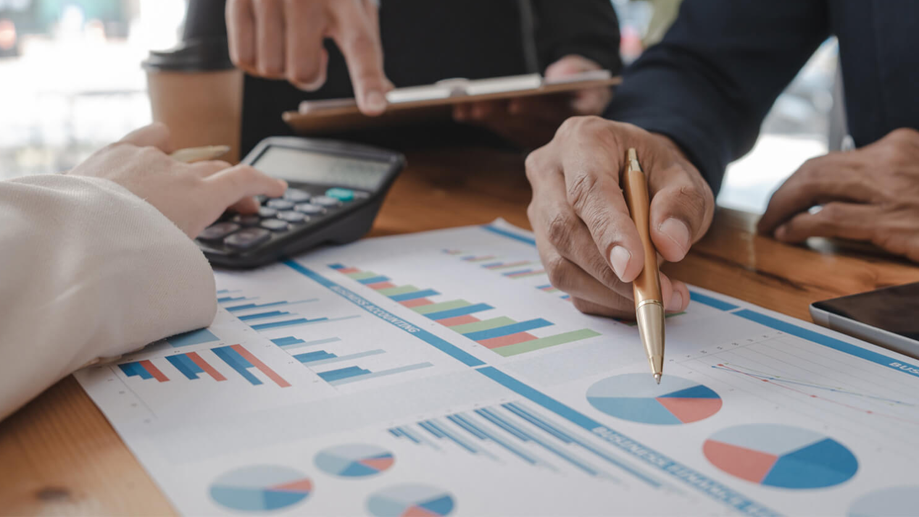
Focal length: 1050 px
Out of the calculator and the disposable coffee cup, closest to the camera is the calculator.
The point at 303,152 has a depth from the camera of ninety centimetres.
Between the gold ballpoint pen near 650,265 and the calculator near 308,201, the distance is thirty-one centimetres.
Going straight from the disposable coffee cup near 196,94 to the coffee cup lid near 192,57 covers four centimetres.
